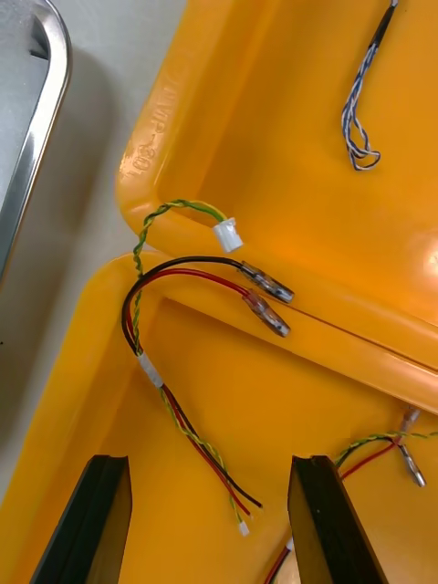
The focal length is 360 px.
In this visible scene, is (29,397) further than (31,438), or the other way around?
(29,397)

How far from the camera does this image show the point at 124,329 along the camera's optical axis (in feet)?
0.487

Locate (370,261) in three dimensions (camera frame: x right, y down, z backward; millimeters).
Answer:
(86, -16, -193)

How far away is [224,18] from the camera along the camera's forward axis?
0.130m

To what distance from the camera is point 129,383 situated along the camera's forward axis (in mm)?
204

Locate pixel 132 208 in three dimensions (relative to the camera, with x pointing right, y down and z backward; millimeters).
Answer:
(-29, -31, -134)

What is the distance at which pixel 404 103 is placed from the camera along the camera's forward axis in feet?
0.615

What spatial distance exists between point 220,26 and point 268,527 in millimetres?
244

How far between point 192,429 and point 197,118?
15.8 centimetres

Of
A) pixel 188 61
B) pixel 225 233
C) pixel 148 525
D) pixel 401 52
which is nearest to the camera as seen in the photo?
pixel 225 233

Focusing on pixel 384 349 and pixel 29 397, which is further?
pixel 29 397

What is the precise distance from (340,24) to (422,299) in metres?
0.153

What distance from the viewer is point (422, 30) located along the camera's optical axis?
18.5cm

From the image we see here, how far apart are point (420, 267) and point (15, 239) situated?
208 mm

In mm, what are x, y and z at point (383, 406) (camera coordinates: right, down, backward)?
(95, 63, -197)

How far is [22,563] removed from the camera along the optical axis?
0.497 ft

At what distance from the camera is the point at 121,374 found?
0.198 metres

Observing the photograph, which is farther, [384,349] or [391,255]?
[391,255]

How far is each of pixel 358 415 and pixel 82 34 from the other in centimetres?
26.2

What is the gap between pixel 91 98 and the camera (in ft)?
0.657

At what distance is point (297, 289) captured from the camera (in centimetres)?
13.3

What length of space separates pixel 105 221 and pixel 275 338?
12.2 cm

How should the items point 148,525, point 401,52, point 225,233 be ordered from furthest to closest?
point 148,525
point 401,52
point 225,233
